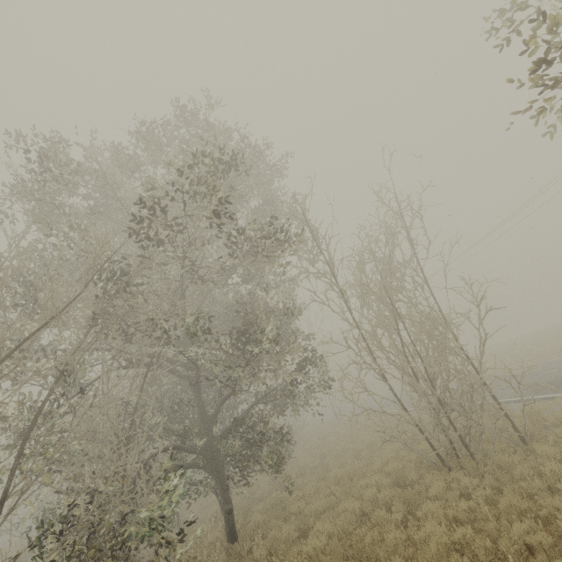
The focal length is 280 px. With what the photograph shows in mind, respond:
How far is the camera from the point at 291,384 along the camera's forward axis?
11.0 metres

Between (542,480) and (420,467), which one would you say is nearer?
(542,480)

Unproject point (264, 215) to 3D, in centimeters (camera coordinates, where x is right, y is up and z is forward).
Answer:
(-80, 324, 1391)

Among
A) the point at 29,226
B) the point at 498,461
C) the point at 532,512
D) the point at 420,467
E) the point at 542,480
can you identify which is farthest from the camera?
the point at 420,467

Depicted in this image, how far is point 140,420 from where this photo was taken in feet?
39.5

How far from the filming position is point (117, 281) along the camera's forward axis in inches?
293

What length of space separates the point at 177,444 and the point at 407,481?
26.0 feet

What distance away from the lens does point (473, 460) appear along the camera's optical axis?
8.33 metres

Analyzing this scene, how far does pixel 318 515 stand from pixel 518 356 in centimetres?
2235

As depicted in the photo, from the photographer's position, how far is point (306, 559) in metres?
6.87

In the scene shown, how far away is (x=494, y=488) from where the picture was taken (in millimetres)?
7254

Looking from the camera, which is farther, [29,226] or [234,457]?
[234,457]

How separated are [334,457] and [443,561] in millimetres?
11788

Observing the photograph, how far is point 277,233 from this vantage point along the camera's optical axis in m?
8.04

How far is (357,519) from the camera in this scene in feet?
27.8

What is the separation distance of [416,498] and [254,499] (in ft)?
32.1

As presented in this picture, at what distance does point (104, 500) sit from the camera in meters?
7.50

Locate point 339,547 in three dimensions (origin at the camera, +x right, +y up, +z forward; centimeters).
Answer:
(148, -678, 714)

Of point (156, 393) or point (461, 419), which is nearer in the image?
point (461, 419)

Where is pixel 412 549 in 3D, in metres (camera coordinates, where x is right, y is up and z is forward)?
(2.95, -6.03, 6.32)

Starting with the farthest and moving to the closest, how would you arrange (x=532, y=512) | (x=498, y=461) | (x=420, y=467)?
(x=420, y=467)
(x=498, y=461)
(x=532, y=512)
